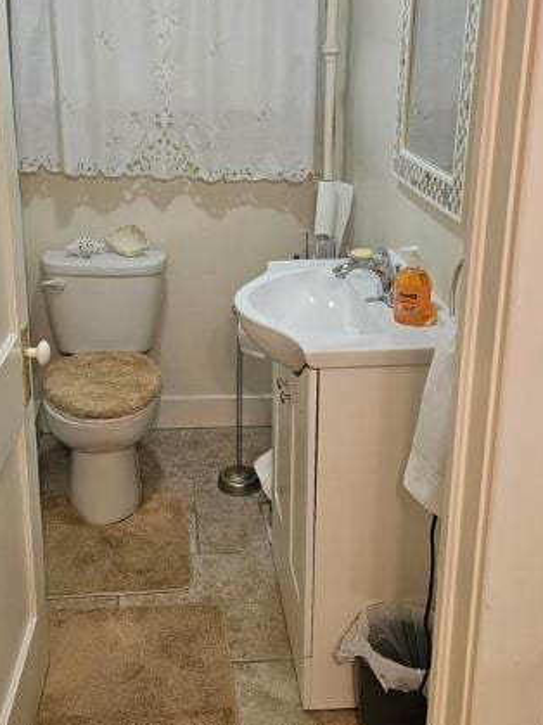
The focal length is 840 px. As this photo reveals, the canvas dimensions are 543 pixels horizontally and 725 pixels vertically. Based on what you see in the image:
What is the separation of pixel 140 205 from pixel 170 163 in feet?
0.66

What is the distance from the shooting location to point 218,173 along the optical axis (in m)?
2.92

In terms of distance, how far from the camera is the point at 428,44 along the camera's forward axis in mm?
1979

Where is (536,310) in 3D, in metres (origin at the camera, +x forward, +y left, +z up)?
(0.93, -0.29, 0.06)

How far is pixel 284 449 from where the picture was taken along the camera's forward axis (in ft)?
7.24

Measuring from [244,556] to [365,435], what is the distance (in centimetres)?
94

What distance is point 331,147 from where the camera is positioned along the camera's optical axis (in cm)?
288

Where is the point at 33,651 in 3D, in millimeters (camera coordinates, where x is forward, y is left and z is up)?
(1923, 527, -631)

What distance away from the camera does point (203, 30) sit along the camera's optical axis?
2728 mm

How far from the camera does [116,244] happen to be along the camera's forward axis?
2.94 meters

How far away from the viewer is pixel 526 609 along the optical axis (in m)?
1.09

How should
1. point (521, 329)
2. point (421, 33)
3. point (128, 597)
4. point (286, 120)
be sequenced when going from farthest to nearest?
point (286, 120) > point (128, 597) > point (421, 33) > point (521, 329)

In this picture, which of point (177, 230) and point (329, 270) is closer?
point (329, 270)

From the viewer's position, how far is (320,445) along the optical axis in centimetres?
183

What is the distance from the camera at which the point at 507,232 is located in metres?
0.91

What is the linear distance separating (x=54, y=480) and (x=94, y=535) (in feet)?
1.24

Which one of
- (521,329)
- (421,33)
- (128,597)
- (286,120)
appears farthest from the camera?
(286,120)

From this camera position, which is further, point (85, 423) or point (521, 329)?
point (85, 423)

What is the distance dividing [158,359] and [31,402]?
1.41 meters

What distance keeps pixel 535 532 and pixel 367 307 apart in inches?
43.4

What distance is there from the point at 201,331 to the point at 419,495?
1748mm

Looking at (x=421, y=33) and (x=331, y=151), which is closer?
(x=421, y=33)

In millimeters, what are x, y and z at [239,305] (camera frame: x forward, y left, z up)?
(1991, 77, 138)
